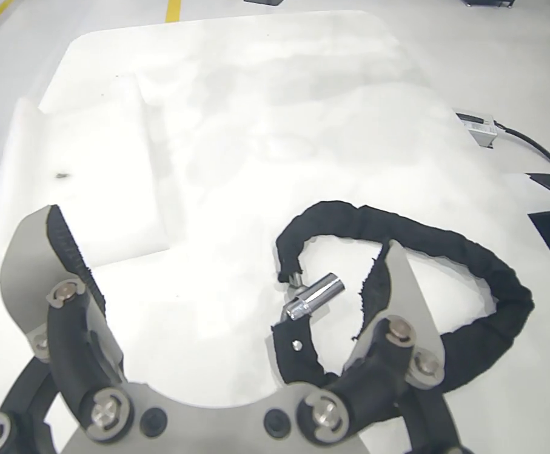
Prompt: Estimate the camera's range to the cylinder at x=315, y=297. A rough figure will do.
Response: approx. 23 cm

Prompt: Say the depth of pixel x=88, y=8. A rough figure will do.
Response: approx. 200 cm

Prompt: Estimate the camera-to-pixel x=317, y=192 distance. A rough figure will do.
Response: approx. 34 cm

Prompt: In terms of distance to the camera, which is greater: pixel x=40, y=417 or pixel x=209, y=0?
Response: pixel x=209, y=0

